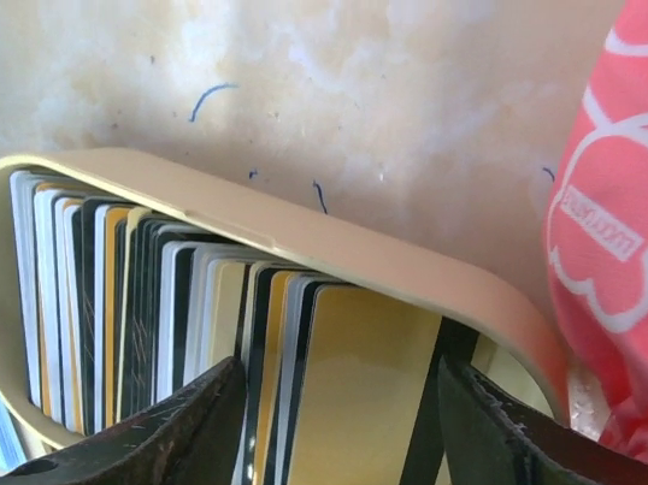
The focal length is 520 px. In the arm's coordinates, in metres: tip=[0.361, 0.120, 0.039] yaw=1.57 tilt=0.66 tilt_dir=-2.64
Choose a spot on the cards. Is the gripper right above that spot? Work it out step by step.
Cards: pixel (146, 313)
Where the gripper would land: (341, 364)
Error right in the image ≈ -0.054 m
Error up in the image ≈ 0.014 m
Image right, in the arm's axes = (cos(yaw), sin(yaw)) = (cos(1.57), sin(1.57)) = (0.001, 1.000)
Image up, in the arm's axes = (-sin(yaw), cos(yaw)) = (-1.000, 0.001)
Move = error right · image right + error up · image up = -0.054 · (0.001, 1.000) + 0.014 · (-1.000, 0.001) = (-0.014, -0.054) m
Goal = tip + move = (0.361, 0.120) + (-0.014, -0.054) = (0.347, 0.066) m
Length of the move = √((-0.014)² + (-0.054)²) = 0.056 m
Lined up (within 0.02 m)? 0.056 ≥ 0.02, so no
